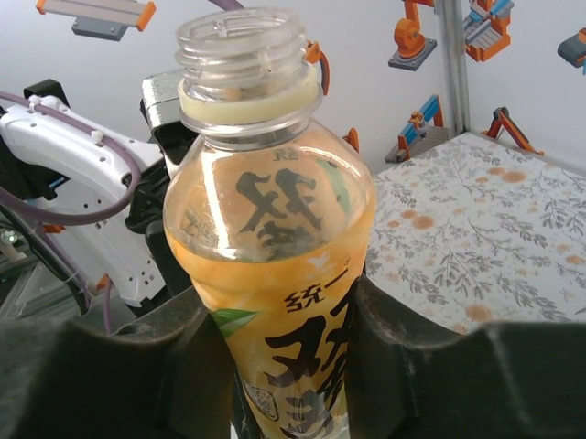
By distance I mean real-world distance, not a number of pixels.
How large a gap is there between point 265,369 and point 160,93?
10.7cm

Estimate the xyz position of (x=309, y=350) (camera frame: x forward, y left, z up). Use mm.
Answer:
(99, -4, -37)

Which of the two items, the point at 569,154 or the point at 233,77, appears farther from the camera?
the point at 569,154

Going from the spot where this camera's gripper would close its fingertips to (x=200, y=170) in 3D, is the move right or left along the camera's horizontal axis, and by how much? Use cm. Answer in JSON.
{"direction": "left", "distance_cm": 2.0}

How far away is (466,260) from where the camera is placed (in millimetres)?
573

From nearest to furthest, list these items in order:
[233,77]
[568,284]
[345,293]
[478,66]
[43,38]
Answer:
[233,77] → [345,293] → [568,284] → [43,38] → [478,66]

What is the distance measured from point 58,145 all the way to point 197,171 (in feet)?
1.106

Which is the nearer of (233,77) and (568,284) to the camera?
(233,77)

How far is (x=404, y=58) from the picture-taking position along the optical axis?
2.713ft

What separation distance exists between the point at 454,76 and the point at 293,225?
0.941m

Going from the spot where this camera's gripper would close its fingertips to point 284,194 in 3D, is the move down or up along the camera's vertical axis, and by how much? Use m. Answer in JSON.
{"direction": "up", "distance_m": 0.024}

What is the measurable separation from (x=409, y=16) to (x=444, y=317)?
648mm

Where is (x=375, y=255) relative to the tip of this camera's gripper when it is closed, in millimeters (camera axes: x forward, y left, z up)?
(501, -148, -49)

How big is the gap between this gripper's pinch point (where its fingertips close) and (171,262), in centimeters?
5.6

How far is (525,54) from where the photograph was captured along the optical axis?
27.10 inches

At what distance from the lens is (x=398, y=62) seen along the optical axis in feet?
2.718

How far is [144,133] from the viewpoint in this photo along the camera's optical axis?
755mm

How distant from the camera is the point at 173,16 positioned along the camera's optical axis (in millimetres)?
669

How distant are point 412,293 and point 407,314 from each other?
50.5 centimetres

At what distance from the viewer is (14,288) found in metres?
1.027

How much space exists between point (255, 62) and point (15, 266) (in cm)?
137.5

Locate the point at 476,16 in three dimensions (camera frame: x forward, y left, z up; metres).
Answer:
(0.753, -0.384, 0.426)

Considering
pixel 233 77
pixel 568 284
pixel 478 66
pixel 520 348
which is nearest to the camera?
pixel 520 348

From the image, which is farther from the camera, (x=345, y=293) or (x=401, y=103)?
(x=401, y=103)

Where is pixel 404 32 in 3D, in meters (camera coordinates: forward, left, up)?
(0.797, -0.244, 0.415)

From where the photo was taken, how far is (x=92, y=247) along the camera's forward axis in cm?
50.2

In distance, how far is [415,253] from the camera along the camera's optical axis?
622 mm
